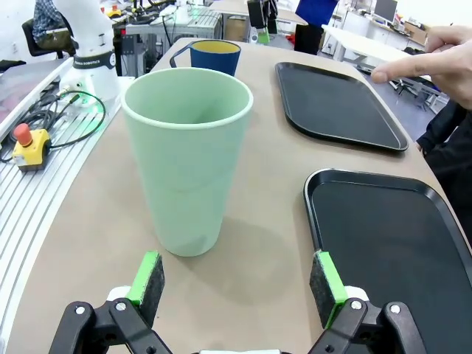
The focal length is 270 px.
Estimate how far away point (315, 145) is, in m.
0.42
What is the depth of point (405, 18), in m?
3.24
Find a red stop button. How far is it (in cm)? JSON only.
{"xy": [24, 136], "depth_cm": 42.9}
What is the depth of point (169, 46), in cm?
159.5
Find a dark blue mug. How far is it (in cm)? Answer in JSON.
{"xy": [209, 56], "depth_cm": 35.2}
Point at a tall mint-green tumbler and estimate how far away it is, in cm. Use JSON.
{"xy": [187, 167], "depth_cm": 16.2}
